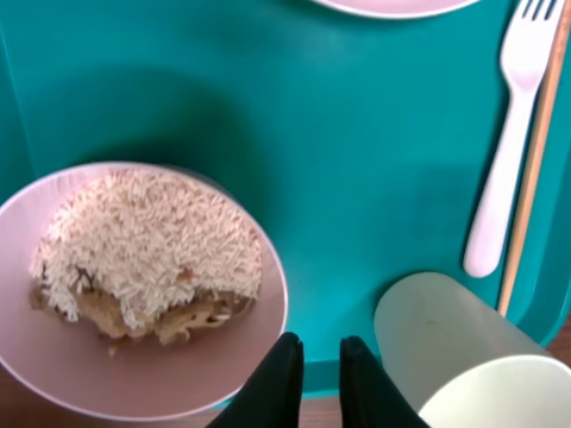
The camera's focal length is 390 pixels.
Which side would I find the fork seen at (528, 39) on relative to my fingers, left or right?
Right, I think.
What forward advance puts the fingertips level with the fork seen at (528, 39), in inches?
Approx. 5.1 in.
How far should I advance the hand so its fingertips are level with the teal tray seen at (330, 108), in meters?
Estimated 0.117 m.
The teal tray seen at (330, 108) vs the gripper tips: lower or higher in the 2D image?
The teal tray seen at (330, 108) is higher in the 2D image.
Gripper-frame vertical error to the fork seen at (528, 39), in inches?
Move 2.6 in up.
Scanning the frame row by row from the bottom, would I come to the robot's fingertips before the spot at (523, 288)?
Yes.
